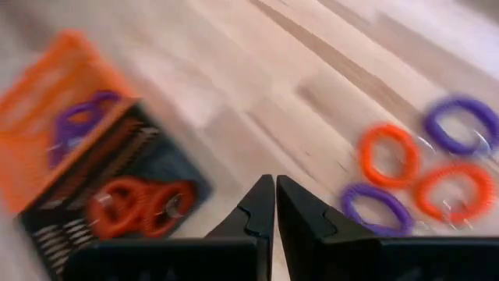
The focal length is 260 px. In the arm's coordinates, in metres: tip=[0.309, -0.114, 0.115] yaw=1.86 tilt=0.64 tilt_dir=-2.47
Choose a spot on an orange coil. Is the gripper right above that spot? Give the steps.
Orange coil: at (480, 205)
Spot straight below the gripper: (300, 193)
Error right in the picture ≈ 0.133 m
Error up in the picture ≈ -0.010 m
Picture right, in the arm's axes = (cos(yaw), sin(yaw)) = (cos(1.86), sin(1.86)) = (-0.285, 0.958)
Picture up, in the arm's axes = (-sin(yaw), cos(yaw)) = (-0.958, -0.285)
Move = error right * picture right + error up * picture up = 0.133 * (-0.285, 0.958) + (-0.010) * (-0.958, -0.285) = (-0.028, 0.130) m
Target = tip + move = (0.309, -0.114) + (-0.028, 0.130) = (0.281, 0.016) m
Length of the move = sqrt((-0.028)^2 + 0.130^2) = 0.133 m
Lined up (within 0.02 m)? 0.133 >= 0.02, so no
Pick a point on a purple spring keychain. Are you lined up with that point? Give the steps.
Purple spring keychain: at (357, 190)
Spot straight below the gripper: (300, 193)
Error right in the picture ≈ 0.047 m
Error up in the picture ≈ 0.003 m
Picture right, in the arm's axes = (cos(yaw), sin(yaw)) = (cos(1.86), sin(1.86)) = (-0.285, 0.958)
Picture up, in the arm's axes = (-sin(yaw), cos(yaw)) = (-0.958, -0.285)
Move = error right * picture right + error up * picture up = 0.047 * (-0.285, 0.958) + 0.003 * (-0.958, -0.285) = (-0.016, 0.044) m
Target = tip + move = (0.309, -0.114) + (-0.016, 0.044) = (0.293, -0.070) m
Length of the move = sqrt((-0.016)^2 + 0.044^2) = 0.047 m
Lined up (within 0.02 m)? 0.047 >= 0.02, so no
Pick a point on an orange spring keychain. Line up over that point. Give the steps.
Orange spring keychain: at (385, 131)
Spot straight below the gripper: (300, 193)
Error right in the picture ≈ 0.073 m
Error up in the picture ≈ 0.050 m
Picture right, in the arm's axes = (cos(yaw), sin(yaw)) = (cos(1.86), sin(1.86)) = (-0.285, 0.958)
Picture up, in the arm's axes = (-sin(yaw), cos(yaw)) = (-0.958, -0.285)
Move = error right * picture right + error up * picture up = 0.073 * (-0.285, 0.958) + 0.050 * (-0.958, -0.285) = (-0.069, 0.056) m
Target = tip + move = (0.309, -0.114) + (-0.069, 0.056) = (0.240, -0.058) m
Length of the move = sqrt((-0.069)^2 + 0.056^2) = 0.089 m
Lined up before moving (within 0.02 m)? 0.089 >= 0.02, so no
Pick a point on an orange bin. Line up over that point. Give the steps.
Orange bin: at (72, 73)
Spot straight below the gripper: (300, 193)
Error right in the picture ≈ -0.239 m
Error up in the picture ≈ 0.129 m
Picture right, in the arm's axes = (cos(yaw), sin(yaw)) = (cos(1.86), sin(1.86)) = (-0.285, 0.958)
Picture up, in the arm's axes = (-sin(yaw), cos(yaw)) = (-0.958, -0.285)
Move = error right * picture right + error up * picture up = -0.239 * (-0.285, 0.958) + 0.129 * (-0.958, -0.285) = (-0.055, -0.266) m
Target = tip + move = (0.309, -0.114) + (-0.055, -0.266) = (0.254, -0.380) m
Length of the move = sqrt((-0.055)^2 + (-0.266)^2) = 0.272 m
Lined up before moving (within 0.02 m)? 0.272 >= 0.02, so no
